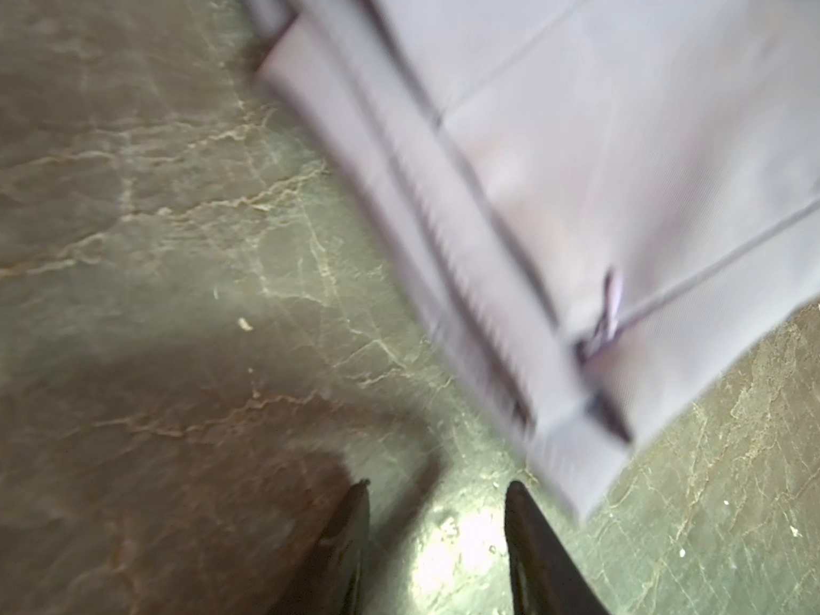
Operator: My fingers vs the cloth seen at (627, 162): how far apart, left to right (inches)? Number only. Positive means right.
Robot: 2.1
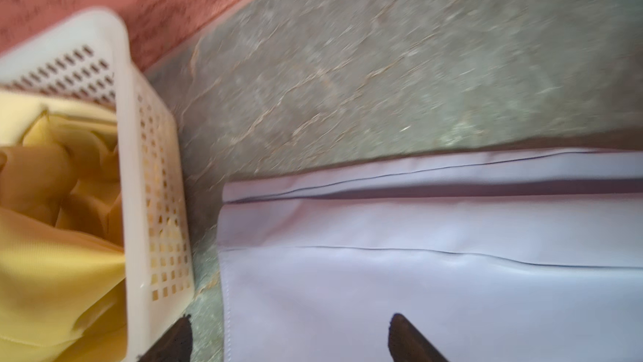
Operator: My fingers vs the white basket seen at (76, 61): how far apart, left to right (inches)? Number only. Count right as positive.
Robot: -7.5
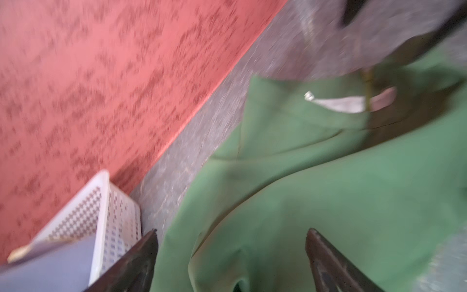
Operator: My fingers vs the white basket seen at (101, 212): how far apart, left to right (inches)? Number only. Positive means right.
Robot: -8.1
